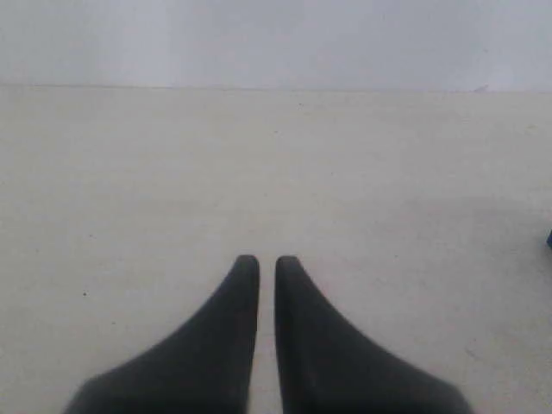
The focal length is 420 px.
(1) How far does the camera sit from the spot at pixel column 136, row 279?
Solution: Approximately 33.6 centimetres.
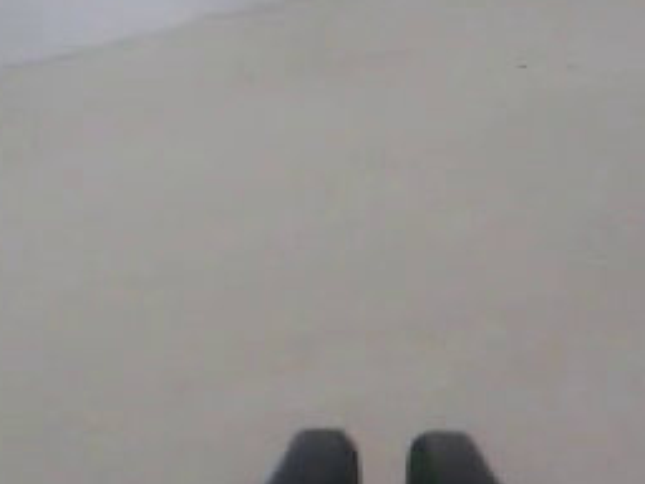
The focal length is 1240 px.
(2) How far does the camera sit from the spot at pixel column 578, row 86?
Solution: Approximately 51.1 centimetres.
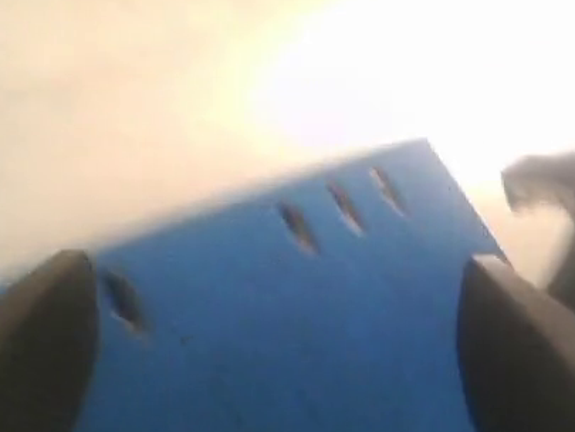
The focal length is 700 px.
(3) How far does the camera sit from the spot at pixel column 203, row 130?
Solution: Approximately 21.3 centimetres.
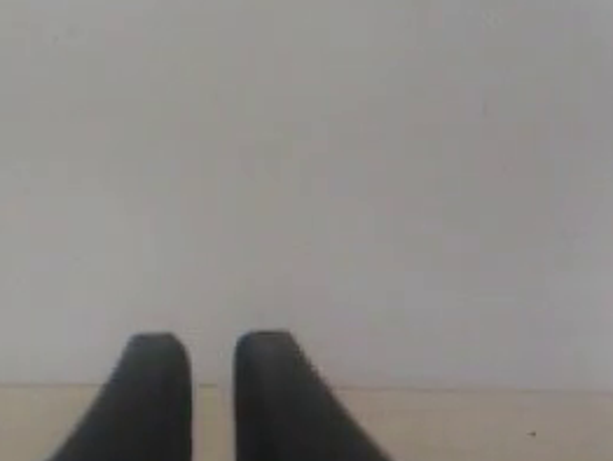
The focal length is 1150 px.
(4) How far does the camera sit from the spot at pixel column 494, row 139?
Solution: Approximately 63.3 centimetres.
